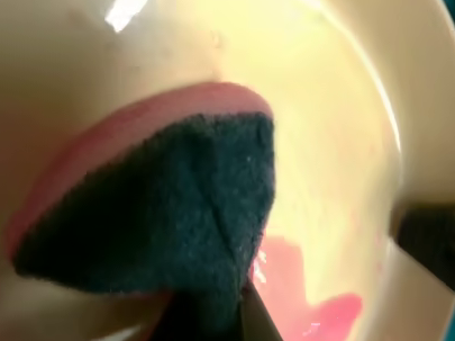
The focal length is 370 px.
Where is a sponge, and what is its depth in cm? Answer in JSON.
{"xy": [140, 217], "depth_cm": 7.6}
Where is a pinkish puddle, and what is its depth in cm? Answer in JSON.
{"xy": [314, 325], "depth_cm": 12.0}
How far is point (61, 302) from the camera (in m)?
0.083
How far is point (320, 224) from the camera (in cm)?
11.1
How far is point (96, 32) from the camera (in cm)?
7.3
